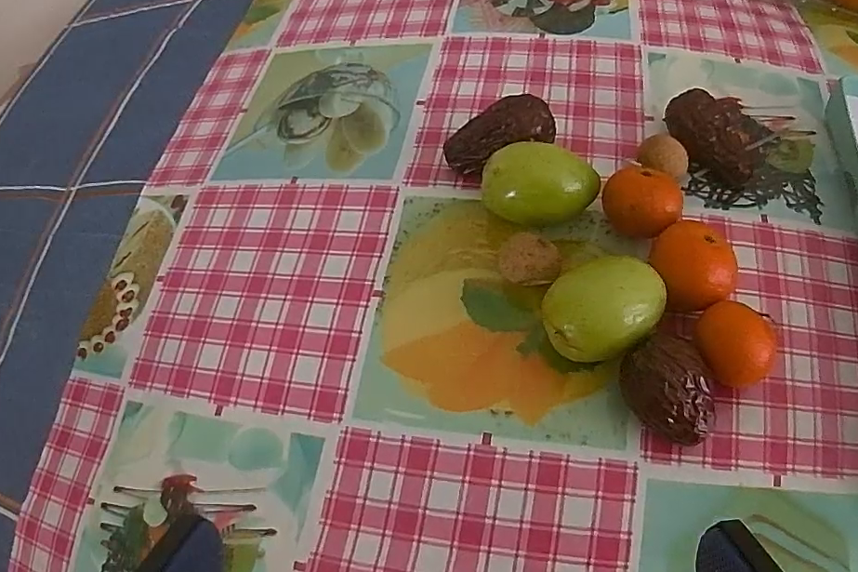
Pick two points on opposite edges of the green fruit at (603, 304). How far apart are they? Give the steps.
Physical size ≈ 3.7 cm
Edge pixels: (585, 263), (623, 350)
Apparent size = √((623 − 585)² + (350 − 263)²) = 95 px
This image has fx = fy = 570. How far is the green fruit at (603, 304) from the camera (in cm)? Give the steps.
Distance = focal length × physical size ÷ apparent size = 570 × 3.7 ÷ 95 = 22.2 cm
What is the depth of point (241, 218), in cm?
29.2
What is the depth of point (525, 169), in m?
0.24
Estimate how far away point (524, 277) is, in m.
0.24
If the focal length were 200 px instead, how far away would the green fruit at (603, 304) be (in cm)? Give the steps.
Distance = focal length × physical size ÷ apparent size = 200 × 3.7 ÷ 95 = 7.8 cm
